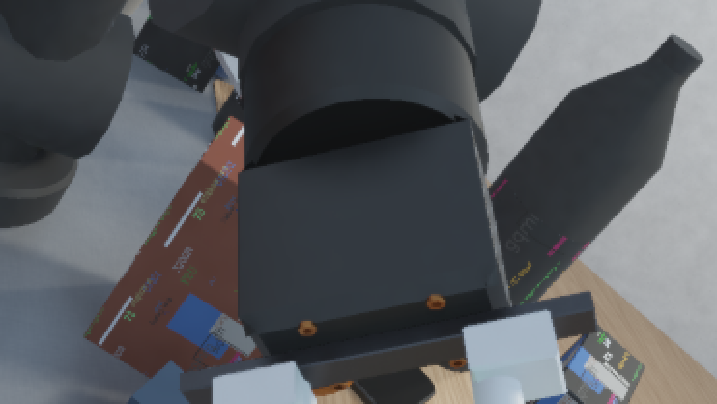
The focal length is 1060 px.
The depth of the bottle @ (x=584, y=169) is 76cm.
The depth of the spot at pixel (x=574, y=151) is 76cm.
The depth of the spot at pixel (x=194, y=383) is 29cm.
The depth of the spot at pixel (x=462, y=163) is 29cm.
